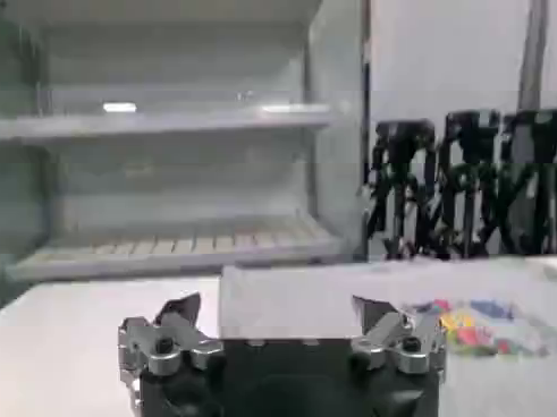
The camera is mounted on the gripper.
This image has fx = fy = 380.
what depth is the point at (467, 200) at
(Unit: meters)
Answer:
The point at (467, 200) sits 1.26 m from the camera.
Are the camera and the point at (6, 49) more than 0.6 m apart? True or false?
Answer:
true
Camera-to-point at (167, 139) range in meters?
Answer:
Measured from the camera, the point at (167, 139) is 1.30 m away.
